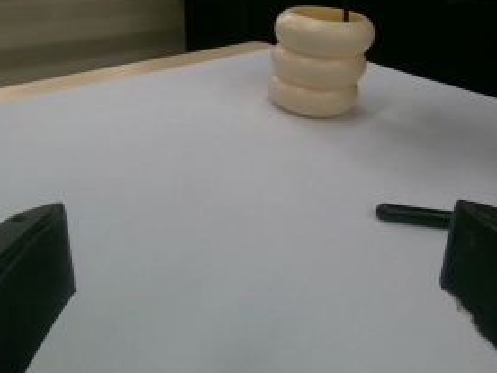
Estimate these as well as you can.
[INFO] estimated width of the holder: 98 millimeters
[INFO] depth at the holder: 390 millimeters
